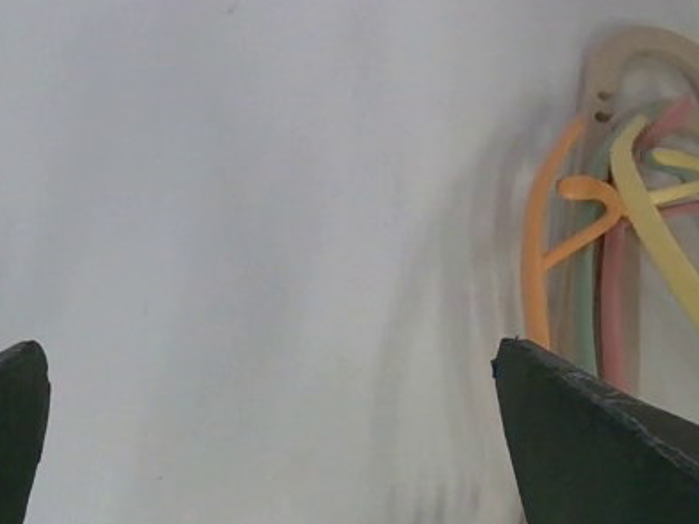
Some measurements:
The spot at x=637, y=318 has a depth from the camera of 35.8 centimetres.
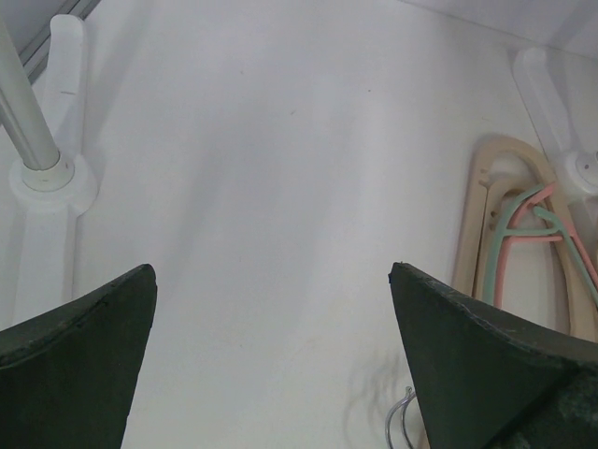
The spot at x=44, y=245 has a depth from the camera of 28.1 centimetres.
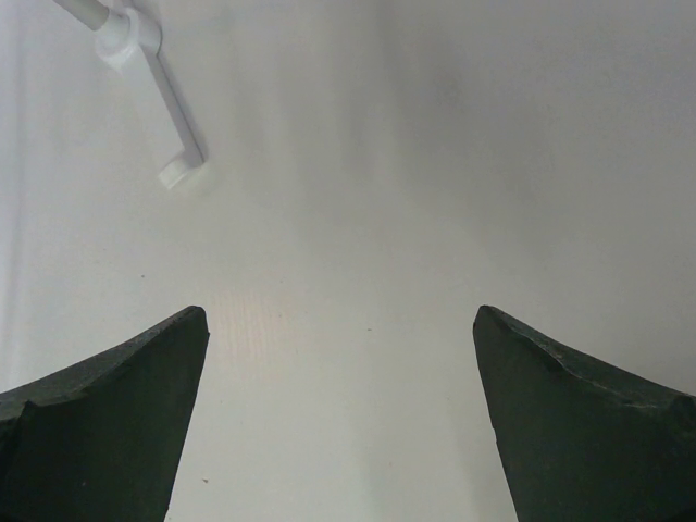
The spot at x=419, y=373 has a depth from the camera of 27.4 centimetres.
